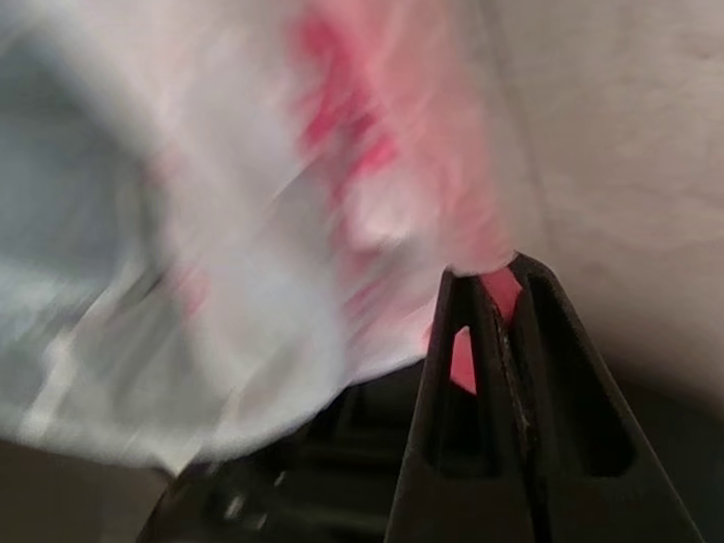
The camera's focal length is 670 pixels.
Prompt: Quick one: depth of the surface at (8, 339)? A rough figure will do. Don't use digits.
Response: Twenty-three centimetres

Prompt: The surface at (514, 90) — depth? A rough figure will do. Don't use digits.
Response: Forty centimetres

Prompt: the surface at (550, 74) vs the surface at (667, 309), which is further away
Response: The surface at (667, 309)

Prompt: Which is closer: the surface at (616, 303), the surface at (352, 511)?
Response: The surface at (352, 511)

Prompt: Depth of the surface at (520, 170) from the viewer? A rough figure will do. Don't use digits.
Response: Forty-four centimetres

